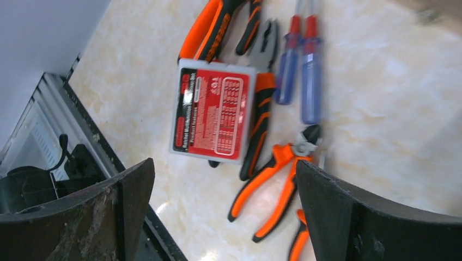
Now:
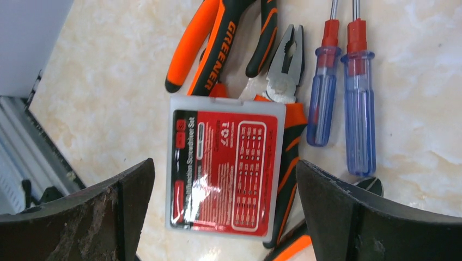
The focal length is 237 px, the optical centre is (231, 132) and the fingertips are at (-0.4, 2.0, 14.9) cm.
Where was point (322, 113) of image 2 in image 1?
[285, 81]
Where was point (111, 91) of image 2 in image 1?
[135, 67]
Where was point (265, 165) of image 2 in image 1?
[240, 108]
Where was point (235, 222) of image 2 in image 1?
[217, 148]
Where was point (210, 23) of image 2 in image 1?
[213, 16]
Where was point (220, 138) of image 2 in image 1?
[211, 88]
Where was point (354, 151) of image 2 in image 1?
[305, 106]
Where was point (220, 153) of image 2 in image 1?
[210, 98]
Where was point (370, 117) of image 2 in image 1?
[316, 82]
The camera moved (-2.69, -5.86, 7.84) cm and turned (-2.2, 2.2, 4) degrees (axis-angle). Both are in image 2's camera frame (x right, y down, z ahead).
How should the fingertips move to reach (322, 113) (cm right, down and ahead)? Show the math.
Same point in image 1: (285, 81)
Lens distortion: small
Corrected for the turn = (285, 81) rotated by (2.2, -2.2, -4) degrees = (272, 68)
Disparity in x = 272 − 322 = -50 px
Pixels from centre = 272 − 231 = 41 px
Depth = (focal length × move right − pixels from centre × move ahead) / disparity = (237 × (-2.69) − 41 × 7.84) / (-50) = (-637.53 − 321.44) / (-50) = -958.97 / (-50) = 19.2 cm
Right of the camera = (x − centre x) × depth / focal length = (322 − 231) × 19.2 / 237 = 7.4 cm
Down from the camera = (y − centre y) × depth / focal length = (113 − 132) × 19.2 / 237 = -1.5 cm
Offset = (right, down, depth) − fingertips = (7.4, -1.5, 19.2) − (-0.4, 2.0, 14.9) = (7.8, -3.5, 4.3) cm
Would closing now pinch that exact spot? no
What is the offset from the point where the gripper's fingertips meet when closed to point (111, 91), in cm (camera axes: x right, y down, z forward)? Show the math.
Same point in image 1: (135, 67)
Lens distortion: small
Corrected for the turn = (135, 67) rotated by (2.2, -2.2, -4) degrees = (118, 63)
Disparity in y = 63 − 91 = -28 px
Pixels from centre = 63 − 132 = -69 px
Depth = (focal length × move down − pixels from centre × move ahead) / disparity = (237 × (-5.86) − (-69) × 7.84) / (-28) = (-1388.82 − (-540.96)) / (-28) = -847.86 / (-28) = 30.3 cm
Right of the camera ≈ -15.5 cm
Down from the camera ≈ -5.3 cm
Offset = (right, down, depth) − fingertips = (-15.5, -5.3, 30.3) − (-0.4, 2.0, 14.9) = (-15.1, -7.3, 15.4) cm
Would closing now pinch that exact spot? no
